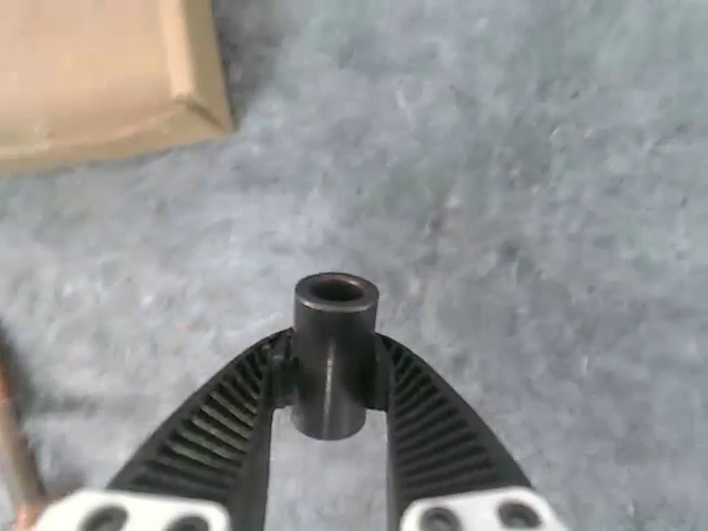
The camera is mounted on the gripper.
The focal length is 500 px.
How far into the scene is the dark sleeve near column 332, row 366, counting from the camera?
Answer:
The dark sleeve near column 332, row 366 sits about 4.5 inches away.
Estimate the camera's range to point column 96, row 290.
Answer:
Roughly 6.6 inches.
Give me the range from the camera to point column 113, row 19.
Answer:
Its depth is about 6.3 inches.
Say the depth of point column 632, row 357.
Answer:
Maybe 6.1 inches.
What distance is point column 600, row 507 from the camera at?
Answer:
6.2 inches.
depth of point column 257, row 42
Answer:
6.2 inches from the camera.
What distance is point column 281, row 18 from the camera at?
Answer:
Looks like 6.1 inches.
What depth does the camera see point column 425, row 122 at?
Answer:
Roughly 6.1 inches.
